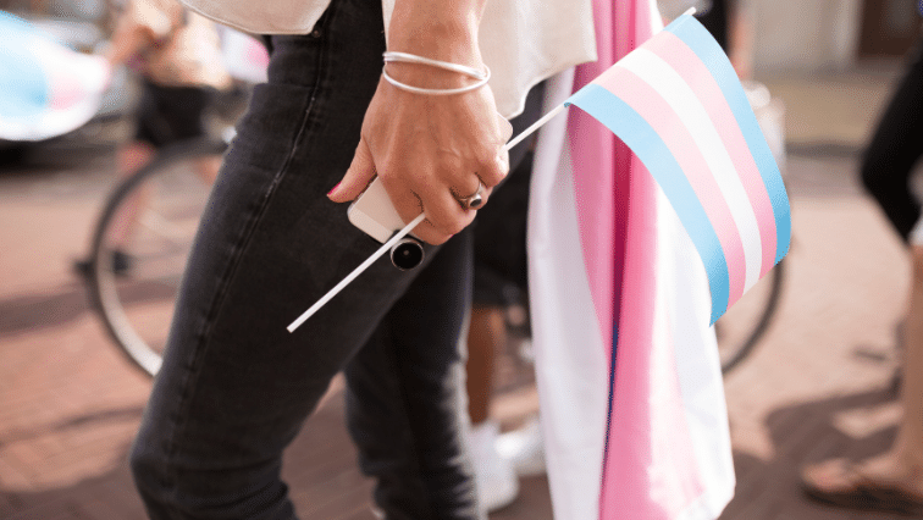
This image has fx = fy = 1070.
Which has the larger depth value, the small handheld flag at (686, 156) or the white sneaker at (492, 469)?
The white sneaker
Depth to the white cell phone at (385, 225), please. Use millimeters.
663 millimeters
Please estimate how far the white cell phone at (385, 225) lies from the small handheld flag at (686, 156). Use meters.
0.208 meters
